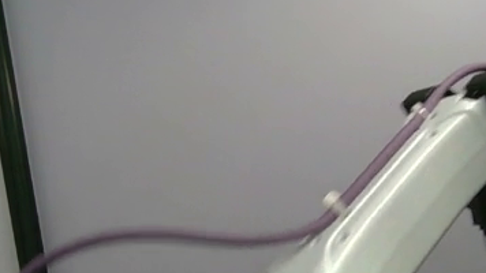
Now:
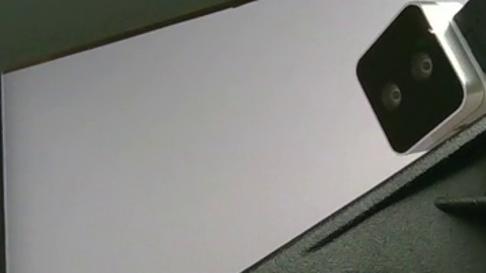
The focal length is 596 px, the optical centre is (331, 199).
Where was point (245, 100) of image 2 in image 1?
out of view
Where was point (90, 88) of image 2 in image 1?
out of view
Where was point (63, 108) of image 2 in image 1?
out of view
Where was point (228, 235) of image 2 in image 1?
[196, 35]
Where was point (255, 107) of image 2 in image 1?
out of view
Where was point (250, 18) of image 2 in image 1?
out of view
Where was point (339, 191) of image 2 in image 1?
out of view
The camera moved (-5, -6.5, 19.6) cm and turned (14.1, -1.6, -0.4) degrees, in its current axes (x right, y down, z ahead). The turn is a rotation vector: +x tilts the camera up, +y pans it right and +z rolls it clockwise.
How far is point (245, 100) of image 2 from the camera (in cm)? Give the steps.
In image 1: out of view, so can't triangulate
Depth by eye ≈ 73.4 cm
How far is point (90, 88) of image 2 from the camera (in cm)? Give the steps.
In image 1: out of view, so can't triangulate
Depth by eye ≈ 80.5 cm
